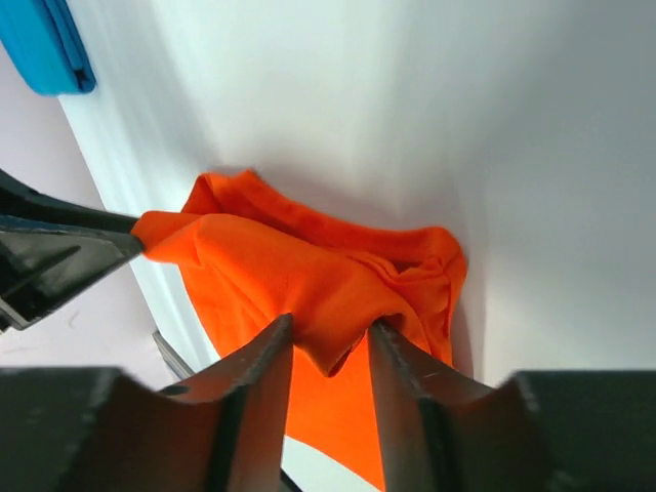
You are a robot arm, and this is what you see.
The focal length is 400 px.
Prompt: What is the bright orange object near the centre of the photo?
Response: It is a soft, crumpled piece of cloth, possibly a garment.

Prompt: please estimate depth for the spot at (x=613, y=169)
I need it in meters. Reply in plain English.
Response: The spot at (x=613, y=169) sits about 0.110 m away.

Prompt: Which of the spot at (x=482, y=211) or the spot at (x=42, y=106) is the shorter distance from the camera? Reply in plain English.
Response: It looks like the spot at (x=482, y=211) is nearer.

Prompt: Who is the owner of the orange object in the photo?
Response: The photo cannot show that.

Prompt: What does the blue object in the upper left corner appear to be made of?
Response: Folded fabric

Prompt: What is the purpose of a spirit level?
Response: A spirit level is used to check whether a surface is exactly horizontal or vertical.

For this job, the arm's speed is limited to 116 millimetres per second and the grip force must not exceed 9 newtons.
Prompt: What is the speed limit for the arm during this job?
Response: The arm's speed is limited to 116 millimetres per second.

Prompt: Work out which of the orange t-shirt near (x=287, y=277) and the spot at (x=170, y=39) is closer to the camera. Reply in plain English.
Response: The orange t-shirt near (x=287, y=277) is closer.

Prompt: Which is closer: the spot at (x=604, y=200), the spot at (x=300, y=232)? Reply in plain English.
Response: Pretty sure it's the spot at (x=604, y=200).

